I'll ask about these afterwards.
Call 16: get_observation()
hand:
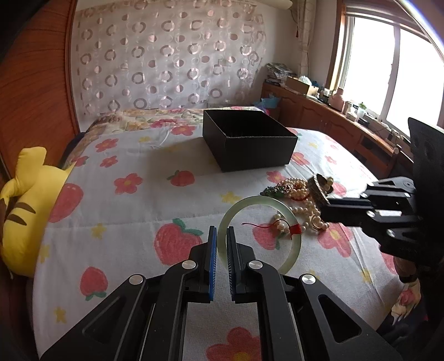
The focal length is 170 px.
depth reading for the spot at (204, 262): 85 millimeters
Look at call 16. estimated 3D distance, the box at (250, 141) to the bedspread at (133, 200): 171 millimeters
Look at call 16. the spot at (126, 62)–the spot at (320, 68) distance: 2240 millimeters
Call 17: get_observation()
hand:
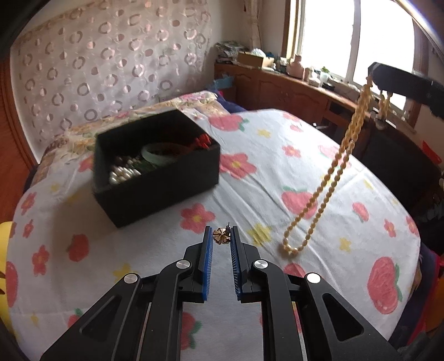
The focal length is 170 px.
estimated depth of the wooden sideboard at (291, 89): 1144 millimeters
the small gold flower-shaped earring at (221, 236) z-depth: 121 millimeters
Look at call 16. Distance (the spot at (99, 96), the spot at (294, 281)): 2235 millimeters
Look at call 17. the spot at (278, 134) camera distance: 302 millimeters
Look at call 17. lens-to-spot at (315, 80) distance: 1026 millimeters
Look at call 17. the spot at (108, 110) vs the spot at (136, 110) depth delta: 387 millimeters
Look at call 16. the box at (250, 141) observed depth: 225 millimeters
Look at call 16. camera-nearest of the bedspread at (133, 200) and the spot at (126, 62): the bedspread at (133, 200)
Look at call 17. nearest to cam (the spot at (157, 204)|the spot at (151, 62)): the spot at (157, 204)
